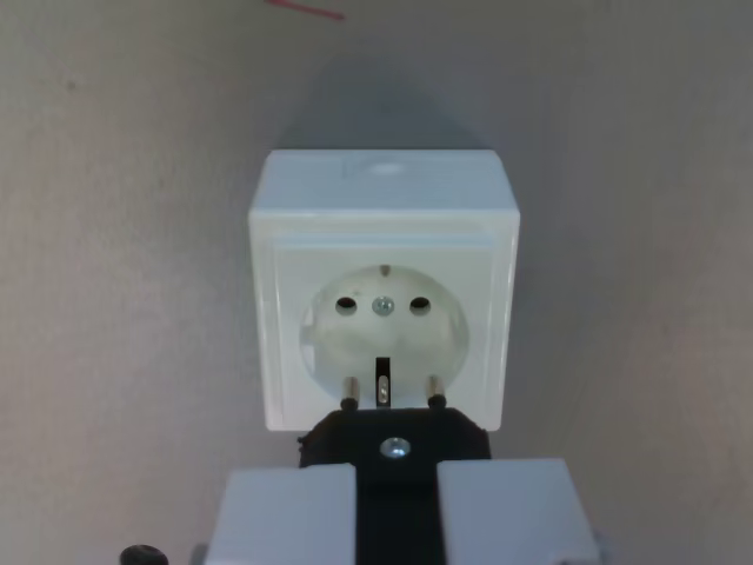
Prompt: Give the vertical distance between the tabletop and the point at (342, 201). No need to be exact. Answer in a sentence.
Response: Its height is 4 cm.

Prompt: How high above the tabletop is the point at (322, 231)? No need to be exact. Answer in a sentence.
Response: Its height is 5 cm.

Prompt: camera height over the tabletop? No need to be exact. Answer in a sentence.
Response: It's 20 cm up.

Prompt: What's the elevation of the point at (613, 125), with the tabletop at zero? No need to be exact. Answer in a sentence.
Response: Its height is 0 cm.

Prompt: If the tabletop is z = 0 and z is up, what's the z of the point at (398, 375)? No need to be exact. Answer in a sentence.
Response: It's 4 cm up.

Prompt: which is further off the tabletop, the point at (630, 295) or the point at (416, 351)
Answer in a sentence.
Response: The point at (416, 351) is higher.

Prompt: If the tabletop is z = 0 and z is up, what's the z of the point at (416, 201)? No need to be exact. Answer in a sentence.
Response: Its height is 4 cm.

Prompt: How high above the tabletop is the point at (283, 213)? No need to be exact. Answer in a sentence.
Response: Its height is 5 cm.

